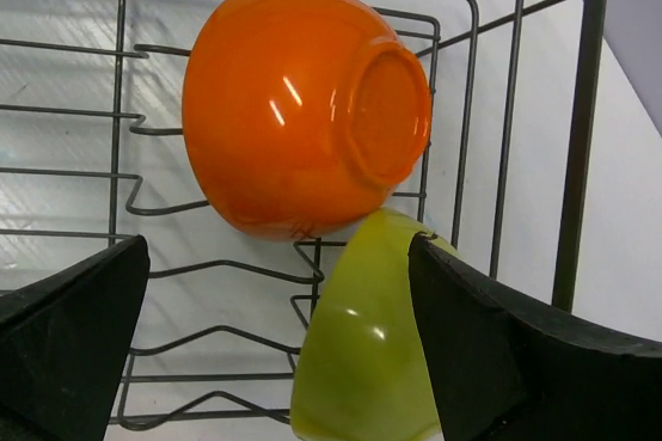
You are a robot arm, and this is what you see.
Would the glossy lime-green plastic bowl at (361, 397) need to move right or left in this photo to end up aligned with the gripper? Answer: left
How should the orange bowl at (308, 103) be displaced, using the camera's left/right, up/down and forward/back directions, so that it sits where the glossy lime-green plastic bowl at (361, 397) is? Measure in centimetres. Answer: 2 centimetres right, 11 centimetres down, 1 centimetre forward
